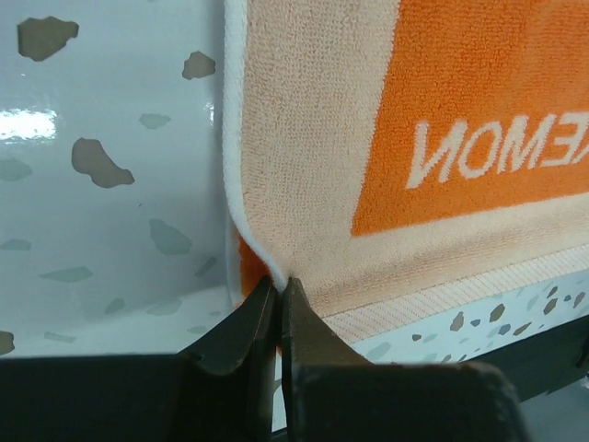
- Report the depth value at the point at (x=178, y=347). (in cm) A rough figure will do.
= 16
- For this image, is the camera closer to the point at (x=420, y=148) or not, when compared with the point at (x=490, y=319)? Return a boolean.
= True
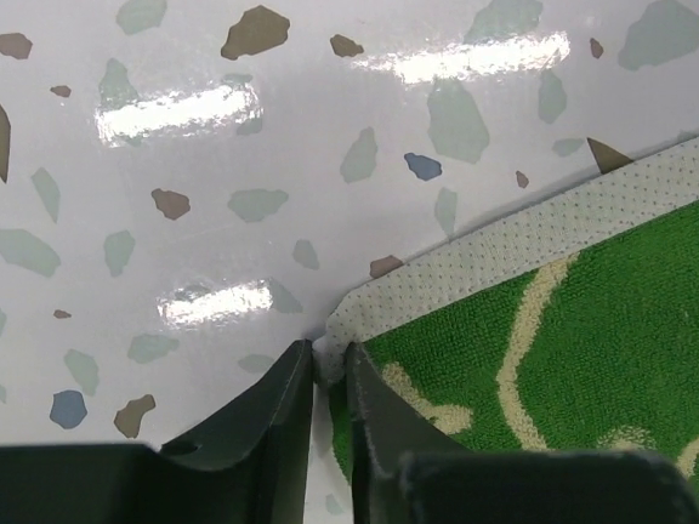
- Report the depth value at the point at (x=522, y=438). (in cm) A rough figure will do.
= 15
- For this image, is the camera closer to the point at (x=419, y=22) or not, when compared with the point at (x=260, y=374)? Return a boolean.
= True
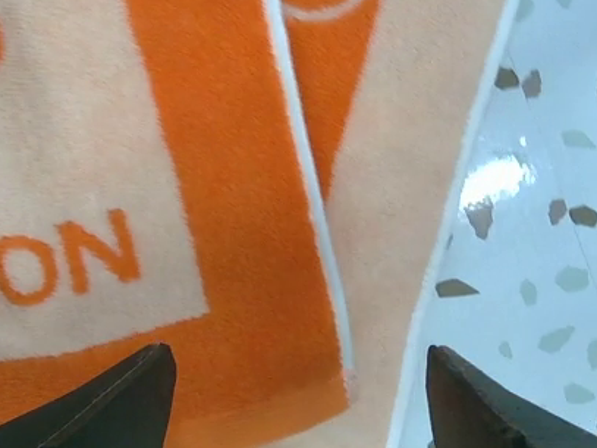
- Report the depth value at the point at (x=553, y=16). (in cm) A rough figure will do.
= 22
